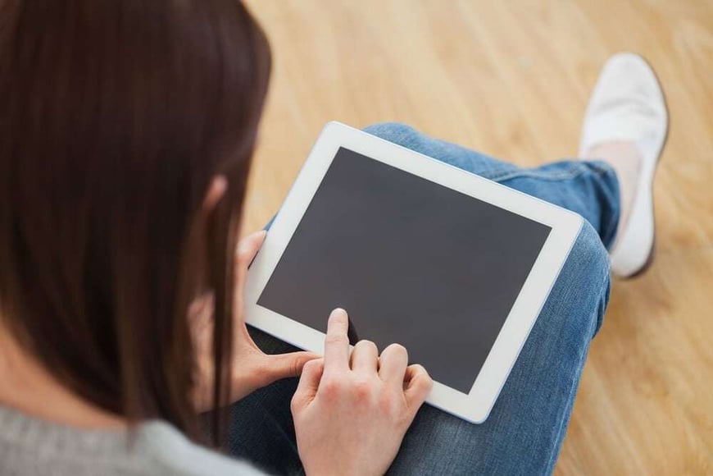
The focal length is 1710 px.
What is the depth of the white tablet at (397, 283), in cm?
137.8
